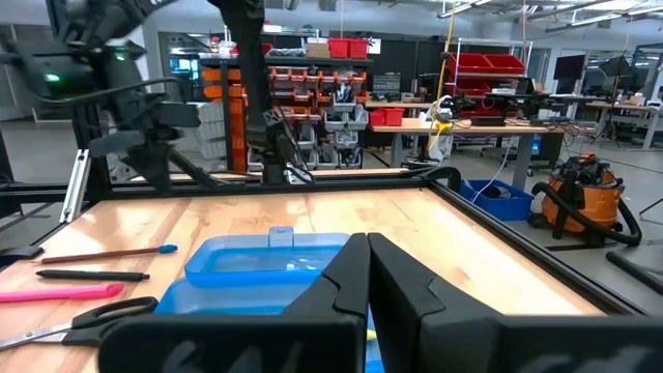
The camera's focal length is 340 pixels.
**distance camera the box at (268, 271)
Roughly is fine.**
From the viewpoint of this photo, the box at (268, 271) is 0.4 meters away.

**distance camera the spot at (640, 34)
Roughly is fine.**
From the viewpoint of this photo, the spot at (640, 34) is 4.6 meters away.

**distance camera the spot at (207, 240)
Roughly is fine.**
From the viewpoint of this photo, the spot at (207, 240) is 0.5 meters away.

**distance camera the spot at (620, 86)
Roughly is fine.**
From the viewpoint of this photo, the spot at (620, 86) is 4.6 meters away.

